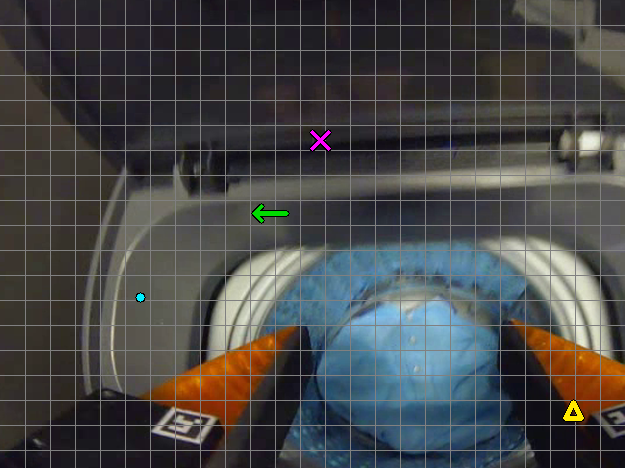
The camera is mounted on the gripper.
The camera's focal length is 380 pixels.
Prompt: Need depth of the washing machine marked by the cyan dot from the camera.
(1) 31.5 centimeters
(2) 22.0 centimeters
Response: 2

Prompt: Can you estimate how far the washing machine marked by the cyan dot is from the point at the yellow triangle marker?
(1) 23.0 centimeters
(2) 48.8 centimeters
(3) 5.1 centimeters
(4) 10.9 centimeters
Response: 1

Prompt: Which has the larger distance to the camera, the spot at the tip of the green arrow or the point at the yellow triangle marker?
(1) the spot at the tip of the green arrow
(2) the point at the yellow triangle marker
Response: 1

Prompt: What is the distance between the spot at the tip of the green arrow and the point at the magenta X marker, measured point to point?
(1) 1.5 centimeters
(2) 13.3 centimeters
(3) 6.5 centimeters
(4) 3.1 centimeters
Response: 3

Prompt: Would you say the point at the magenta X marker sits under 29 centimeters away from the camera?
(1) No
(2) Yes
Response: 2

